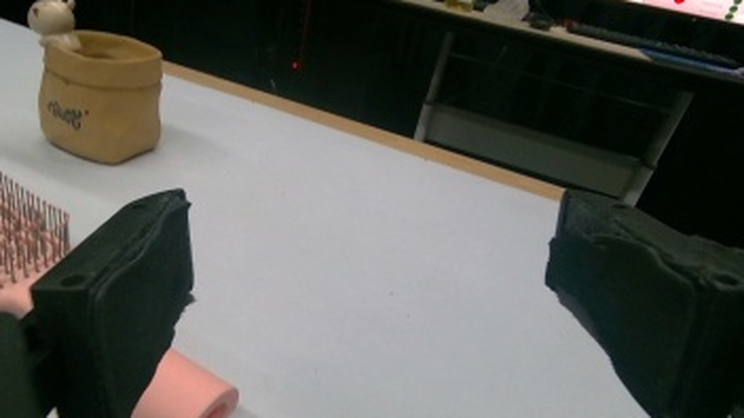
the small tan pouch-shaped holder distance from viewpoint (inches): 11.8
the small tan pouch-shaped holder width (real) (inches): 3.2
